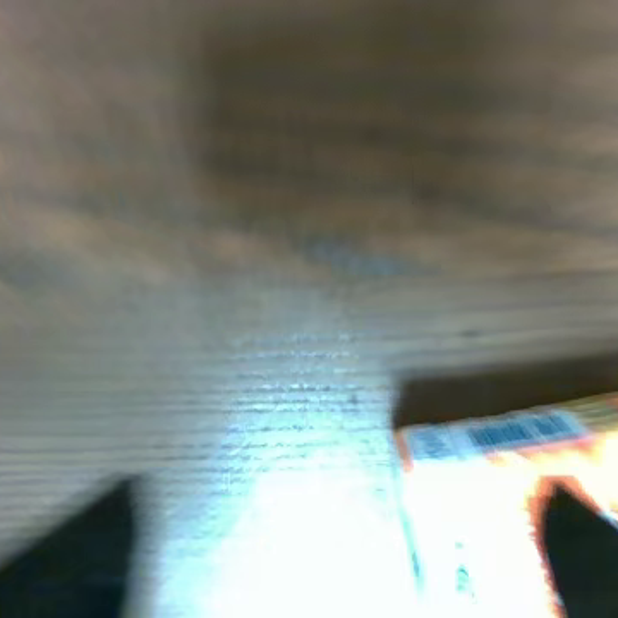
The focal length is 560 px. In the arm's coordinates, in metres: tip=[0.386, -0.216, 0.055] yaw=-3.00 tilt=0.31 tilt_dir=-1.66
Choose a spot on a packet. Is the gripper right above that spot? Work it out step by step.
Packet: at (608, 445)
Spot straight below the gripper: (316, 395)
Offset right in the image ≈ 0.070 m
Offset up in the image ≈ -0.005 m
Image right, in the arm's axes = (cos(yaw), sin(yaw)) = (cos(-3.00), sin(-3.00)) = (-0.990, -0.141)
Image up, in the arm's axes = (-sin(yaw), cos(yaw)) = (0.141, -0.990)
Move = offset right × image right + offset up × image up = 0.070 × (-0.990, -0.141) + (-0.005) × (0.141, -0.990) = (-0.070, -0.005) m
Target = tip + move = (0.386, -0.216) + (-0.070, -0.005) = (0.316, -0.221) m
Distance to move = √((-0.070)² + (-0.005)²) = 0.070 m
Lined up (within 0.02 m)? 0.070 ≥ 0.02, so no
